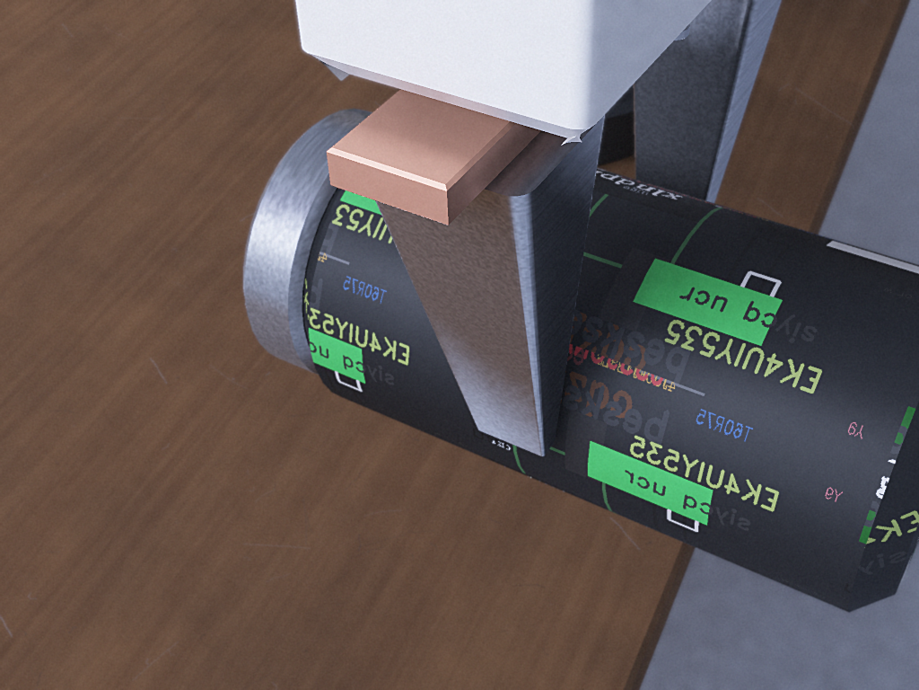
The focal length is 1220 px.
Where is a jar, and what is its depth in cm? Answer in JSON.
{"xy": [670, 375], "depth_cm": 20.5}
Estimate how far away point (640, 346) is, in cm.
20.7
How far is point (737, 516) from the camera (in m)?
0.21
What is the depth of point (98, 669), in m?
0.42
